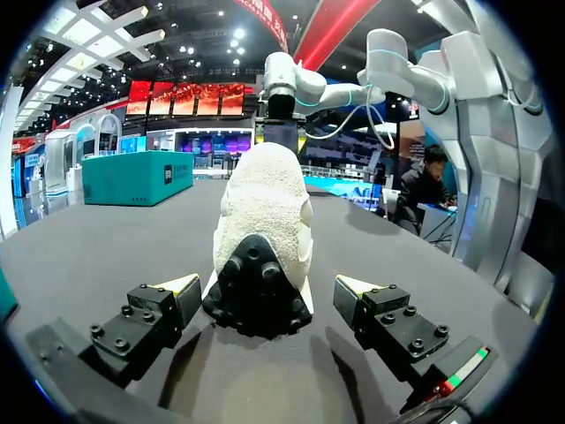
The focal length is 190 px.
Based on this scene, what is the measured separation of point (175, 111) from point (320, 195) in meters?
6.325

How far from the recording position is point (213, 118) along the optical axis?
5.519 meters

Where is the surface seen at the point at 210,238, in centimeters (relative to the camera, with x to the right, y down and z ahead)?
(-10.1, 4.0, 27.2)

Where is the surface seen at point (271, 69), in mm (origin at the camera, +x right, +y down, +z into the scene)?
(-15, -420, 436)

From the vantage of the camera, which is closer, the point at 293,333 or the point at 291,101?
the point at 293,333

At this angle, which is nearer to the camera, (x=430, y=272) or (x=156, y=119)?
(x=430, y=272)

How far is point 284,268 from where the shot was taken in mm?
103

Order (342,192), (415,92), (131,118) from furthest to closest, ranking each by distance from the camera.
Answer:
1. (131,118)
2. (342,192)
3. (415,92)

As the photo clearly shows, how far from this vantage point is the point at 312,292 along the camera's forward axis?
0.166 m

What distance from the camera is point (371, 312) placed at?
6.0cm

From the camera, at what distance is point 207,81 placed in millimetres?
4771

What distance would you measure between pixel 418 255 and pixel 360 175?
2.727m

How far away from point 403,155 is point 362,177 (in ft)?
8.439

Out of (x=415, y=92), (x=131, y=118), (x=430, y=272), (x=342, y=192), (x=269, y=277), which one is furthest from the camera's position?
(x=131, y=118)

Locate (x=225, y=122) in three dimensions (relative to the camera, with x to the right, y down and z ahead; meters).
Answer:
(-1.753, -3.071, 5.764)

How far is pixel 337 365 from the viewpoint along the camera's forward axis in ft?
0.283

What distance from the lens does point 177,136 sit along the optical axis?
17.571ft

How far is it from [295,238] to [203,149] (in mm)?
6585

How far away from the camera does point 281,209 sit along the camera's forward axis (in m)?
0.109

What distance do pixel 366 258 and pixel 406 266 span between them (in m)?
0.064

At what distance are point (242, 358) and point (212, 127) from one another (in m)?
6.707

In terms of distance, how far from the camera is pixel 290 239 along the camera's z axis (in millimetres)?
105

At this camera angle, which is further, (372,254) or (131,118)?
(131,118)
